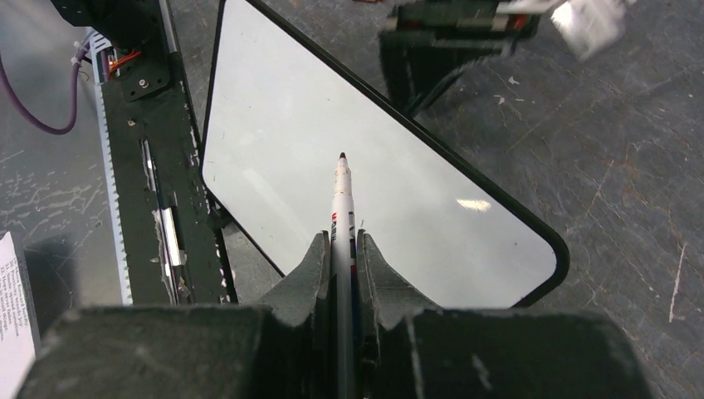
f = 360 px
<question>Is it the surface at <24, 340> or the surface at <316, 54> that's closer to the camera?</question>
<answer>the surface at <316, 54></answer>
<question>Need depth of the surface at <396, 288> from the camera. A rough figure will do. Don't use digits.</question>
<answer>nine centimetres</answer>
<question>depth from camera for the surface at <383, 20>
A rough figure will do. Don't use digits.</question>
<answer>forty-two centimetres</answer>
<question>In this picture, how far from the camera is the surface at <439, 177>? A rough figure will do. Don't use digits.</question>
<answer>twenty-one centimetres</answer>
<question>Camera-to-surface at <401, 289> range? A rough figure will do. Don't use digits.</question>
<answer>nine centimetres</answer>
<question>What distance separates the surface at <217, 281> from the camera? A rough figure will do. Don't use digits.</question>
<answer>thirty-nine centimetres</answer>
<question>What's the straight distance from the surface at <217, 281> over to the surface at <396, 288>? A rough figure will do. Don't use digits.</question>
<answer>thirty-five centimetres</answer>
